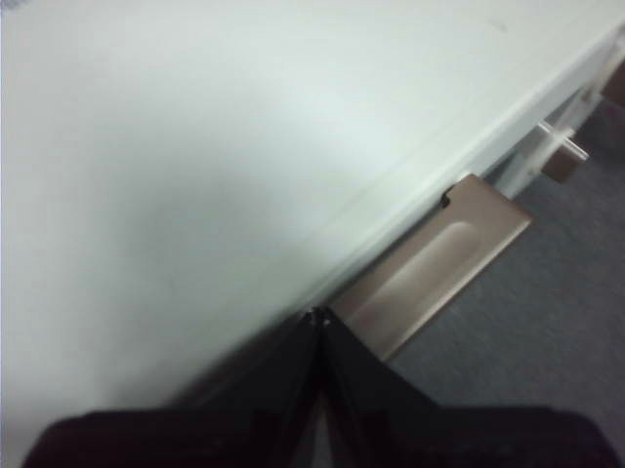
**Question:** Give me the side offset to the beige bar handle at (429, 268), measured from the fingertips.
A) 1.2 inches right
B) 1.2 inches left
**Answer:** A) 1.2 inches right

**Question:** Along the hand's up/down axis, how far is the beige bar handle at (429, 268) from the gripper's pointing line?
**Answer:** 0.6 inches up

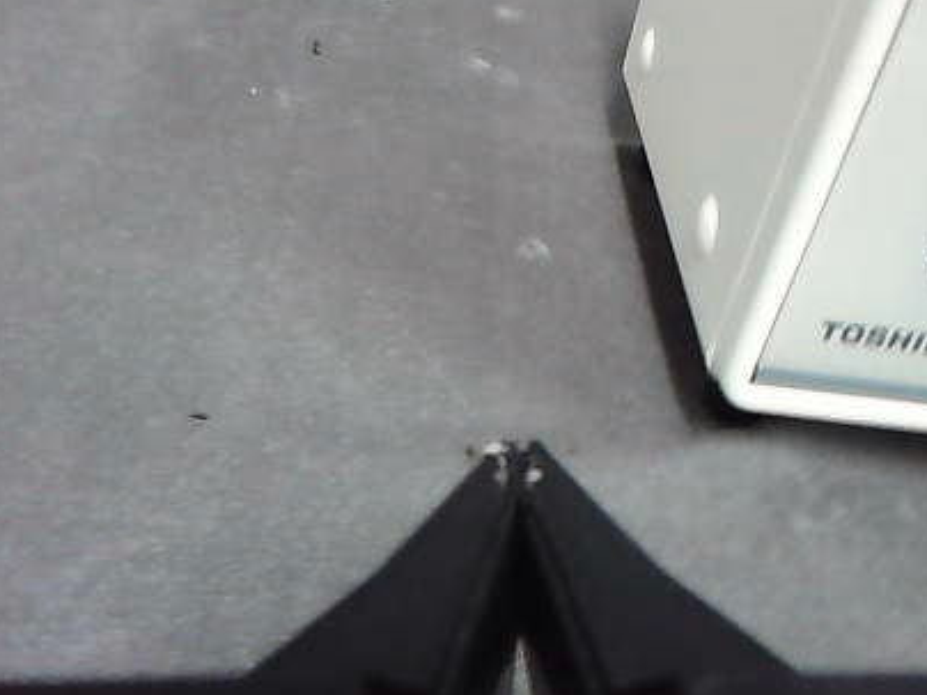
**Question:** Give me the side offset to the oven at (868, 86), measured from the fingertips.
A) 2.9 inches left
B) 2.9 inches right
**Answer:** B) 2.9 inches right

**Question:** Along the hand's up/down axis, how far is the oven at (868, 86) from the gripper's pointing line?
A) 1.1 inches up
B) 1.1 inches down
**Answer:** A) 1.1 inches up

